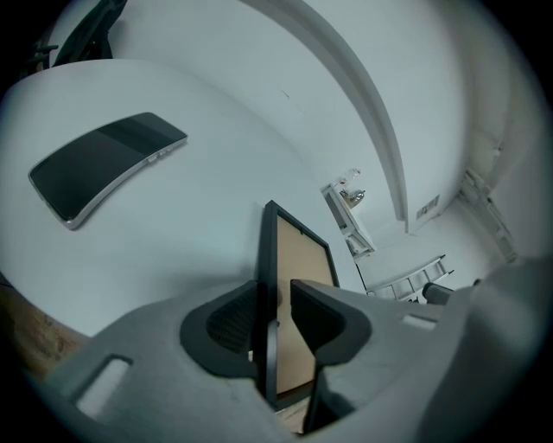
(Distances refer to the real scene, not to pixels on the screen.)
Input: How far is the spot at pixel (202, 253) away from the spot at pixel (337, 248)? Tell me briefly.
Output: Roughly 30 centimeters in a straight line.
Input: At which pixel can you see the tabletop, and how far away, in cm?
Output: (194, 221), 10 centimeters
